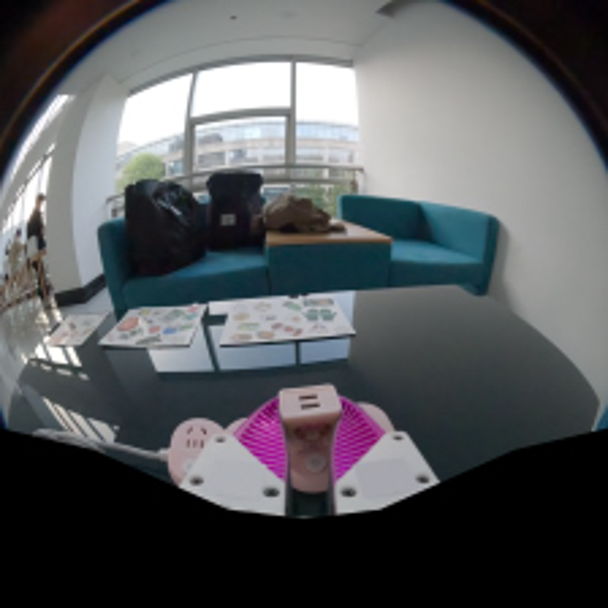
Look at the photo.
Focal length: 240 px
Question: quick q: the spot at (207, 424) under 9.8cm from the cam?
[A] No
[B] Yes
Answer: A

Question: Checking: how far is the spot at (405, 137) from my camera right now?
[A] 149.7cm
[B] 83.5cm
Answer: A

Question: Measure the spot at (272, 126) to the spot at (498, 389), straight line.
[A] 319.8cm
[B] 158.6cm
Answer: A

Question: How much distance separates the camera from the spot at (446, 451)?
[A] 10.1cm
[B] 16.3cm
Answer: B

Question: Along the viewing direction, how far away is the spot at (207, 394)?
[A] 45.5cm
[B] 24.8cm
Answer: B

